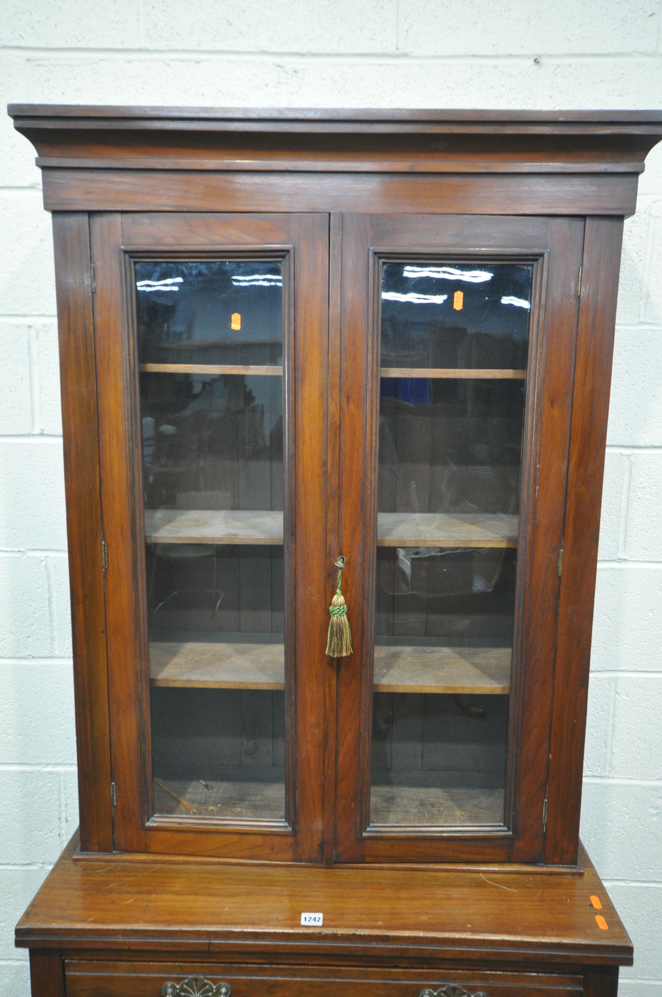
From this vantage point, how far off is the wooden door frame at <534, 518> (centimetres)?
Roughly 139 centimeters
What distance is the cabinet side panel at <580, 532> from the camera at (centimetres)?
Roughly 139 centimeters
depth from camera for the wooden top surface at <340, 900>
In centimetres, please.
Roughly 139 centimeters
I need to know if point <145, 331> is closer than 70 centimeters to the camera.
No
